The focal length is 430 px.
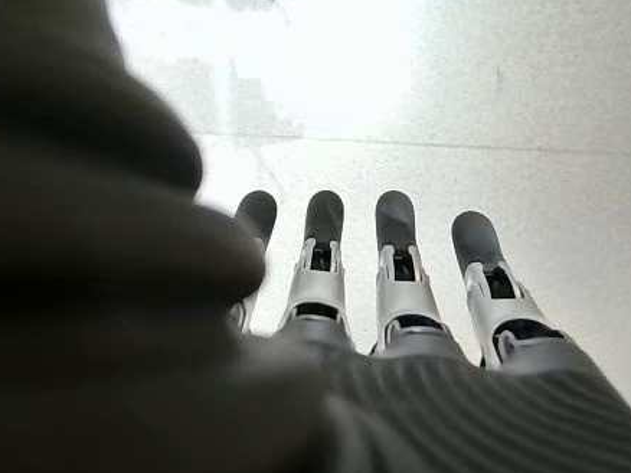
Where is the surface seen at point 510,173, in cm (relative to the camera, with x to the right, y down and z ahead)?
(27.4, -8.9, 59.7)

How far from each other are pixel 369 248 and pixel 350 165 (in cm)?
13.8

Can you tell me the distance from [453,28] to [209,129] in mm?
335

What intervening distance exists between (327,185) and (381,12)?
233 millimetres

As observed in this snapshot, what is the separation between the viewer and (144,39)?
0.51 metres

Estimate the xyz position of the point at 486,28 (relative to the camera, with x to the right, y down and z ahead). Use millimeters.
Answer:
(209, -255, 503)

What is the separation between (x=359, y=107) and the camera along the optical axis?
0.55 meters

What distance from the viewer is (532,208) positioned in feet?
2.05

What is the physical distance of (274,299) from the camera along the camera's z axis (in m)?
0.69

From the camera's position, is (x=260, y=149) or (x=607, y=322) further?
(x=607, y=322)

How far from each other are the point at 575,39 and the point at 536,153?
14.9 cm

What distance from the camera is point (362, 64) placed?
52.4 centimetres

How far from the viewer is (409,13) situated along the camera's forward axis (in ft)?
1.62

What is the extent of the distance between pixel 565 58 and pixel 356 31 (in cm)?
26.8

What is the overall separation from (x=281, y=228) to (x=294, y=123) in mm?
160

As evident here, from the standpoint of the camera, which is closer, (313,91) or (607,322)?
(313,91)

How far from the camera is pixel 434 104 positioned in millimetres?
548

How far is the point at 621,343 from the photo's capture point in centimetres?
75.9

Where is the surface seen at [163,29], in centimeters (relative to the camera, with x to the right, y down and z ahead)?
(-18.6, -25.3, 50.3)

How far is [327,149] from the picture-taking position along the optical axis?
577 mm

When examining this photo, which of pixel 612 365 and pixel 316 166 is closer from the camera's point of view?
pixel 316 166
